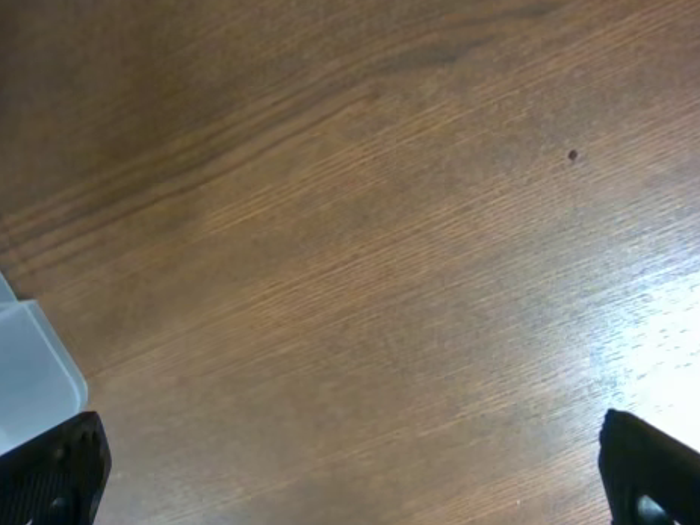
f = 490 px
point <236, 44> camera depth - 26.0 cm.
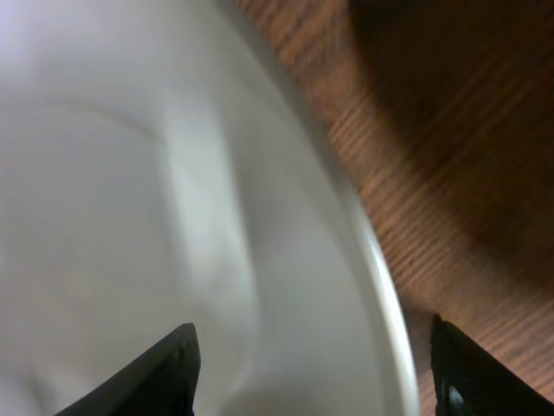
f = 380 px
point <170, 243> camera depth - 10.1 cm.
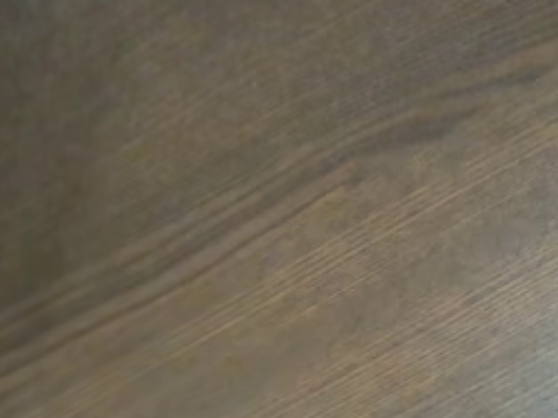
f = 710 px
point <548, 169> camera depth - 31.1 cm.
